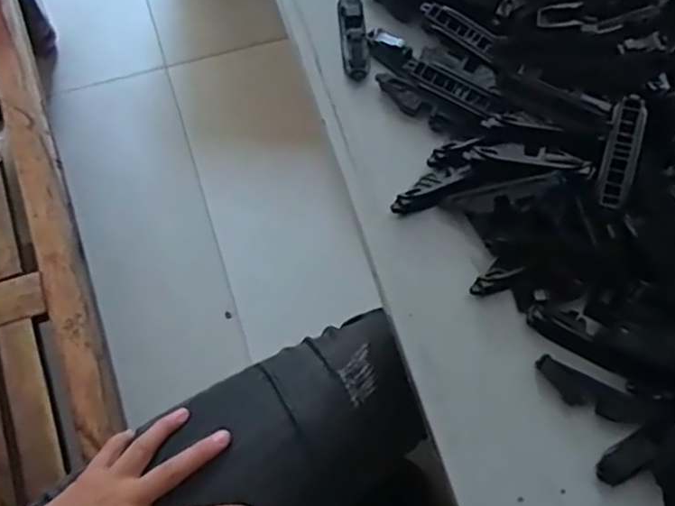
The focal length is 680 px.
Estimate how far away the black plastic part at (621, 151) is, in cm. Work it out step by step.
Endpoints: (636, 95), (608, 208)
True size ≈ 7.2 cm
Apparent size = √((636 - 608)² + (208 - 95)²) = 116 px
Depth = focal length × true size / apparent size = 680 × 7.2 / 116 = 42.2 cm
